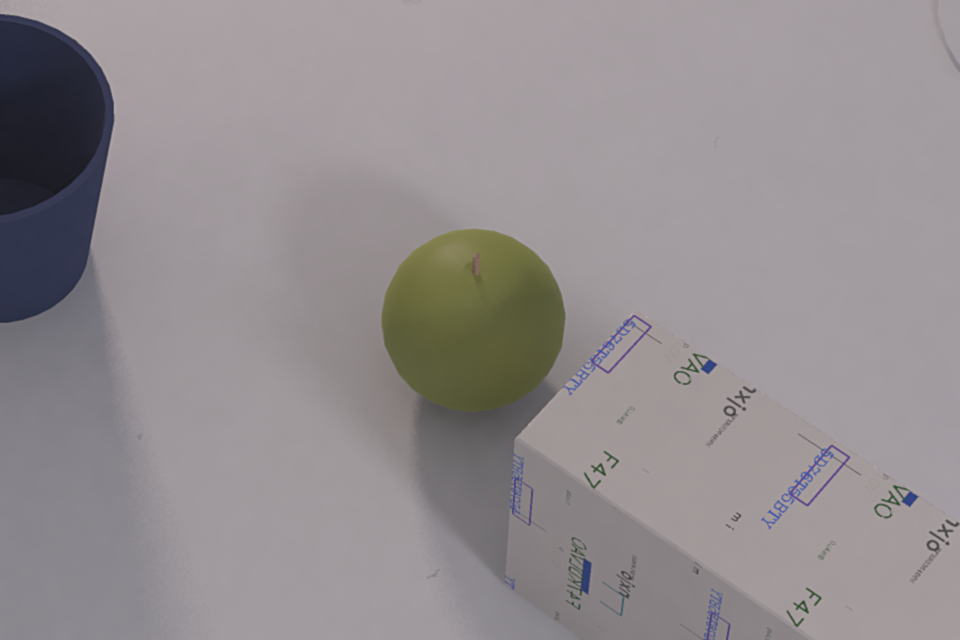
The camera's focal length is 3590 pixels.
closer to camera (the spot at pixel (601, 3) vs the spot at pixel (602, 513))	spot at pixel (602, 513)
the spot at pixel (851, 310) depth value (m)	1.28
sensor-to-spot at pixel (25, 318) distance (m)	1.27
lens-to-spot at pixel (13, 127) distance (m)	1.28
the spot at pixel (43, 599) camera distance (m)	1.21
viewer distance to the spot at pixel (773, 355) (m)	1.27
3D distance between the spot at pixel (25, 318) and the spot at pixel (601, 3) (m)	0.25
